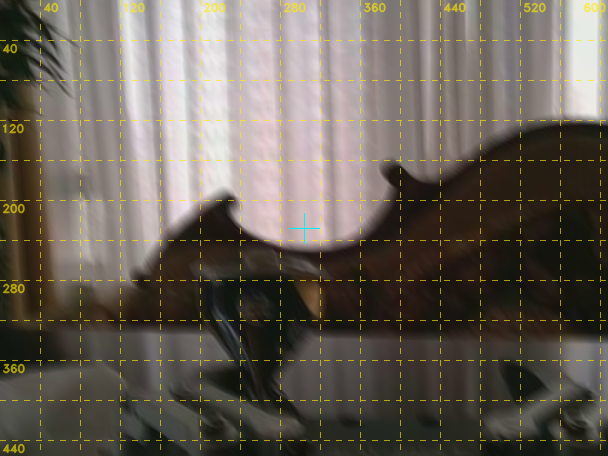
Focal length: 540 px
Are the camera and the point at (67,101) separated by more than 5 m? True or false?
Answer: False.
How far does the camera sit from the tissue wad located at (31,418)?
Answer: 0.26 m.
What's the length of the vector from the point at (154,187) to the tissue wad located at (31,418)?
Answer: 2.31 m.
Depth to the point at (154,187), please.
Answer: 2.49 m.
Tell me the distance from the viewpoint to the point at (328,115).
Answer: 2.27 m.
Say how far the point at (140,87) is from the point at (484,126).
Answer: 1.49 m.
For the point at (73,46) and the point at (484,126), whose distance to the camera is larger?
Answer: The point at (73,46).
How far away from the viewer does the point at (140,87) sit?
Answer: 2.47 m.
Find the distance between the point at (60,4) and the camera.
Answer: 2.54 m.
